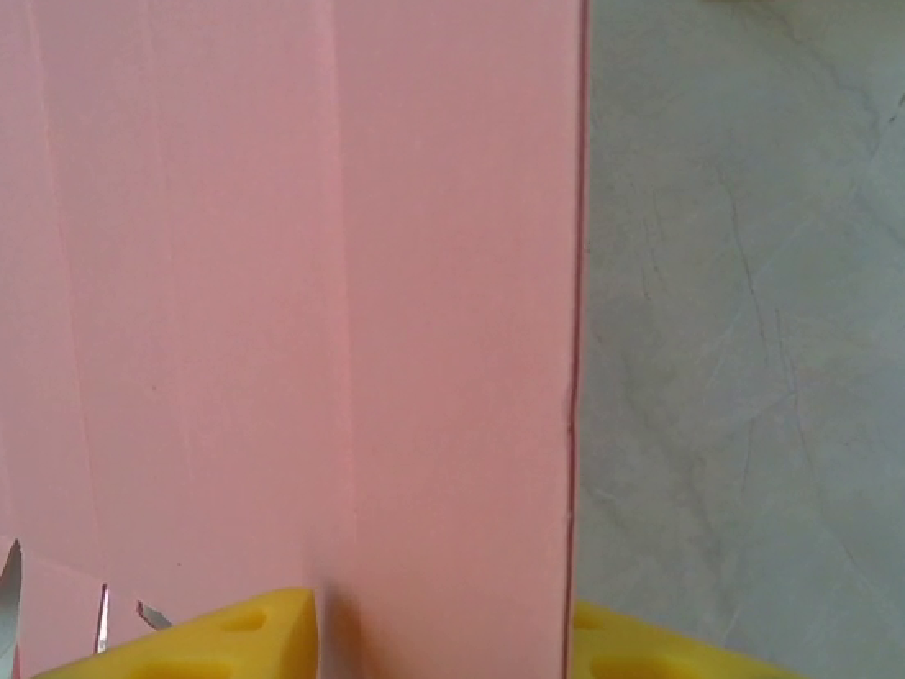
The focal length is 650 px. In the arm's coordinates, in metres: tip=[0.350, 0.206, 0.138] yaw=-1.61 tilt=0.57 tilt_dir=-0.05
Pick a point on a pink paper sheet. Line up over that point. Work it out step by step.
Pink paper sheet: at (230, 300)
Spot straight below the gripper: (409, 624)
Offset right in the image ≈ -0.031 m
Offset up in the image ≈ 0.052 m
Image right, in the arm's axes = (cos(yaw), sin(yaw)) = (cos(-1.61), sin(-1.61)) = (-0.039, -0.999)
Image up, in the arm's axes = (-sin(yaw), cos(yaw)) = (0.999, -0.039)
Move = offset right × image right + offset up × image up = -0.031 × (-0.039, -0.999) + 0.052 × (0.999, -0.039) = (0.053, 0.029) m
New position = tip + move = (0.350, 0.206) + (0.053, 0.029) = (0.403, 0.235) m
Length of the move = √(0.053² + 0.029²) = 0.060 m
Lined up to begin with (within 0.02 m)? 0.060 ≥ 0.02, so no
